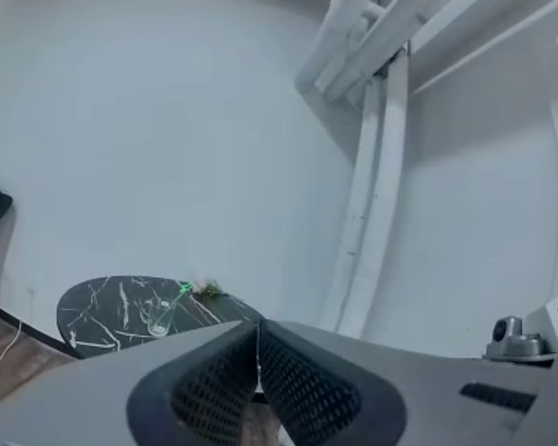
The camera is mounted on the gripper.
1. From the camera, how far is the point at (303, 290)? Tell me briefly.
That's 140 centimeters.
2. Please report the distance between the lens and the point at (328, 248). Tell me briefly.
Close to 144 centimeters.
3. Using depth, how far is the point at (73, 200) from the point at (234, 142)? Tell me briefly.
My estimate is 107 centimeters.
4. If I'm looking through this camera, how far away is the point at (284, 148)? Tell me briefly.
It's roughly 135 centimeters from the lens.
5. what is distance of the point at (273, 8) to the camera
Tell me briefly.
132 centimeters from the camera.
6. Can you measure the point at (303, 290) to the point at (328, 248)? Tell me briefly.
That's roughly 31 centimeters.
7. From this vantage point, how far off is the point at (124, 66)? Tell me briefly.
Looks like 109 centimeters.
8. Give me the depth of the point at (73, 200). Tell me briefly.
The point at (73, 200) sits about 105 centimeters away.
